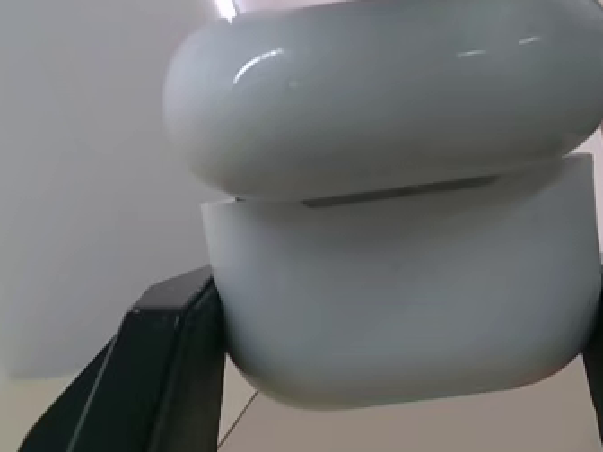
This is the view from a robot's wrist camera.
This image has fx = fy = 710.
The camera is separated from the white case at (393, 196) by 8.2 cm.
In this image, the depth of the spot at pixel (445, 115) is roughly 7.2 cm.
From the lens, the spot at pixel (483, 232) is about 8.2 cm away.
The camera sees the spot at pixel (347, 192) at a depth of 8.0 cm.
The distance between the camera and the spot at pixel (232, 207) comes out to 8.4 cm.
